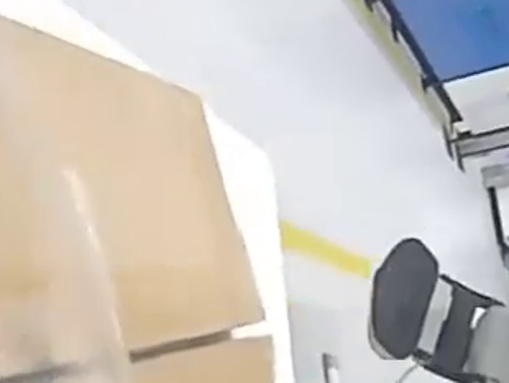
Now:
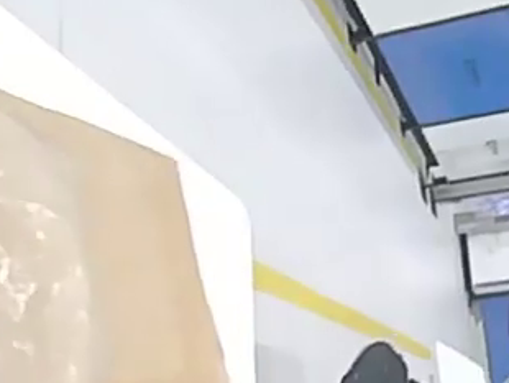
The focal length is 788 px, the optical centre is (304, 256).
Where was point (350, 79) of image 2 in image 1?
[367, 39]
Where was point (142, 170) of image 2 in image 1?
[165, 99]
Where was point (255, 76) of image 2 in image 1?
[274, 41]
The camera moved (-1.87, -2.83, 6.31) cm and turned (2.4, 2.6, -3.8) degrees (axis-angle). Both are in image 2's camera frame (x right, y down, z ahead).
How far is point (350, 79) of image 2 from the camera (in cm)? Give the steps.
Match in image 1: (367, 39)
Lens distortion: small
Corrected for the turn = (367, 39) rotated by (-2.4, -2.6, 3.8) degrees = (344, 78)
Shift in x = 344 − 350 = -6 px, too small to triangulate
Depth ≈ 443.7 cm
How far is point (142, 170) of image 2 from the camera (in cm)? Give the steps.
Match in image 1: (165, 99)
Lens distortion: small
Corrected for the turn = (165, 99) rotated by (-2.4, -2.6, 3.8) degrees = (139, 122)
Shift in y = 122 − 170 = -48 px
Pixels from centre = 122 − 256 = -134 px
Depth = (focal length × move down − pixels from centre × move ahead) ÷ shift = (788 × (-2.83) − (-134) × 6.31) ÷ (-48) = (-2230.04 − (-845.54)) ÷ (-48) = -1384.5 ÷ (-48) = 28.8 cm
